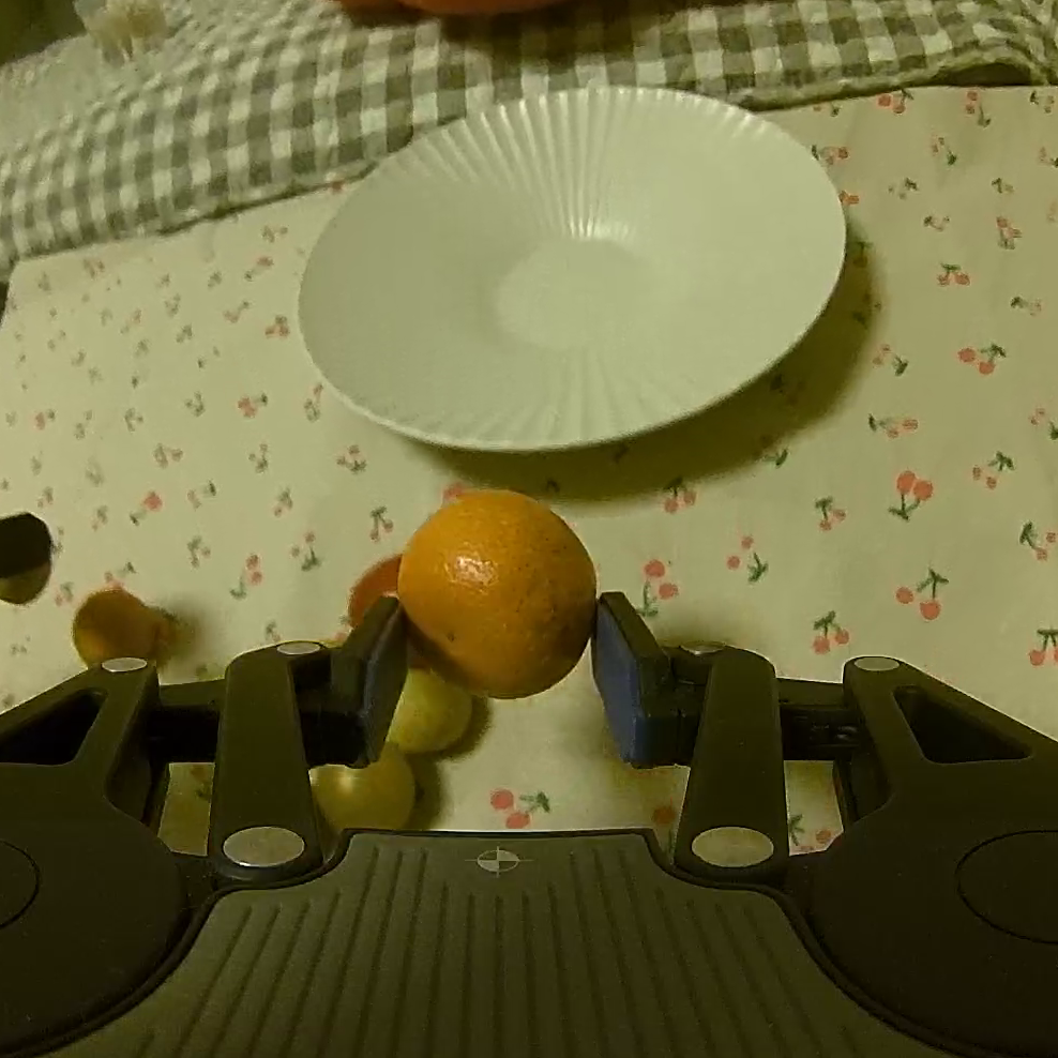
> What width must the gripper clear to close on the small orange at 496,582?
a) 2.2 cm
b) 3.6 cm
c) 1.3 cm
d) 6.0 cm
b) 3.6 cm
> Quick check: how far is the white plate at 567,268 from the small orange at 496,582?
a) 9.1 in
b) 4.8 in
a) 9.1 in
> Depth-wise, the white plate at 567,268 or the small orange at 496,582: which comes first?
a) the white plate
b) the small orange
b) the small orange
